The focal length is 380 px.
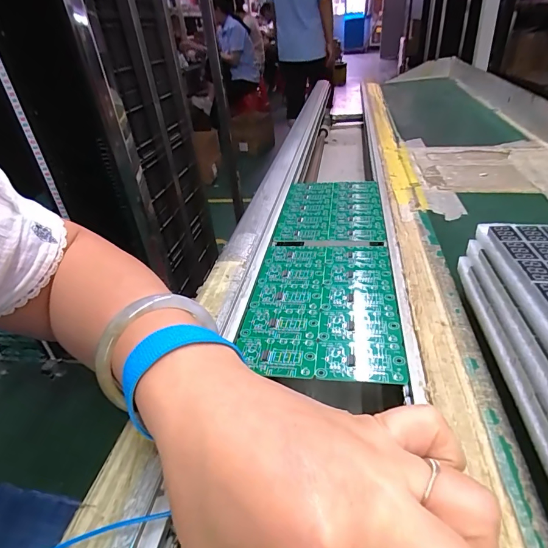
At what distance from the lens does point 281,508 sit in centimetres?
10.9

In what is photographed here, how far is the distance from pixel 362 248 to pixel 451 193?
0.596 feet

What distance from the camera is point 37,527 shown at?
353 millimetres

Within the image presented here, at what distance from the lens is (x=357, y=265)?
1.230ft

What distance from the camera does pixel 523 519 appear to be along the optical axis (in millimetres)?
166

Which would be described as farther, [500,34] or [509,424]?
[500,34]

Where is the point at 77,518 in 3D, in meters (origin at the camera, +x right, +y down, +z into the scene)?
(-0.097, 0.120, 0.185)

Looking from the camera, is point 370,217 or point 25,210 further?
point 370,217

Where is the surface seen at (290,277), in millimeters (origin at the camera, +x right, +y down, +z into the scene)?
(16, 4, 366)

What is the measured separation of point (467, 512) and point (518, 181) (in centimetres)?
51.0

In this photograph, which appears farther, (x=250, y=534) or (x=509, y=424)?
(x=509, y=424)

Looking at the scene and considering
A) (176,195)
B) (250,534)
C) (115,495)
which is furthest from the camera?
(176,195)

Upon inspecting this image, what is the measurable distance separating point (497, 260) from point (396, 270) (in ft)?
0.376

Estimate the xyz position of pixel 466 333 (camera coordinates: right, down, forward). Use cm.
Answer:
(13.5, 4.2, 26.4)

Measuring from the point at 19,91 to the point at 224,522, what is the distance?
32.21 inches

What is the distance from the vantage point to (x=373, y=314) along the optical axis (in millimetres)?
305

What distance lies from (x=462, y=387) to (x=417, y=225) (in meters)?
0.219

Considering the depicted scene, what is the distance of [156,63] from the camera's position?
3.142 feet

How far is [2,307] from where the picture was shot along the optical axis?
247mm

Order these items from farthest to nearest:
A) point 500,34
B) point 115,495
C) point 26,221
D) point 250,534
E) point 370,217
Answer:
1. point 500,34
2. point 370,217
3. point 26,221
4. point 115,495
5. point 250,534

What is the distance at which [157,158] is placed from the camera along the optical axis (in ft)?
2.899

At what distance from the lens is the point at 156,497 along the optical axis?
194 mm

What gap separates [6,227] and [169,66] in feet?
2.901
